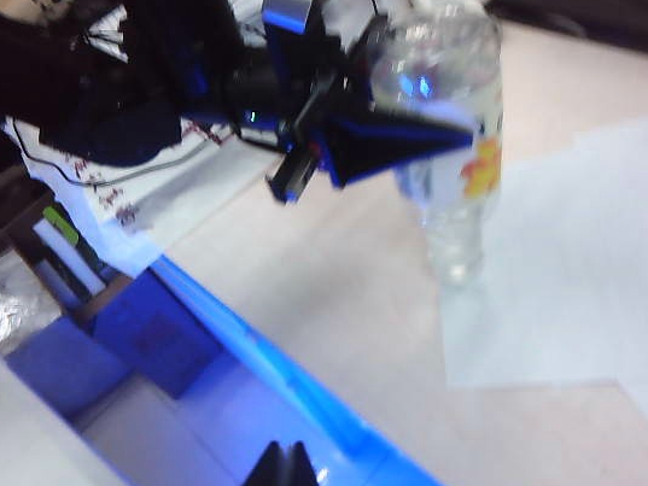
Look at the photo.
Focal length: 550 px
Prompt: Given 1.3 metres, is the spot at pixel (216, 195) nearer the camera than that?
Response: Yes.

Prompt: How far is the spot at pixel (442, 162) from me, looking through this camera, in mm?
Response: 331 millimetres.

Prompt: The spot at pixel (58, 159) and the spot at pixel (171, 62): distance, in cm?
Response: 34.8 centimetres.

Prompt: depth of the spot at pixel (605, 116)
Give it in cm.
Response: 50.0 centimetres.

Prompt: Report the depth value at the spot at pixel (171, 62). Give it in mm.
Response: 348 millimetres.

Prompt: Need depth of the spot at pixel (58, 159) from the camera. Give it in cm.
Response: 62.9 centimetres.

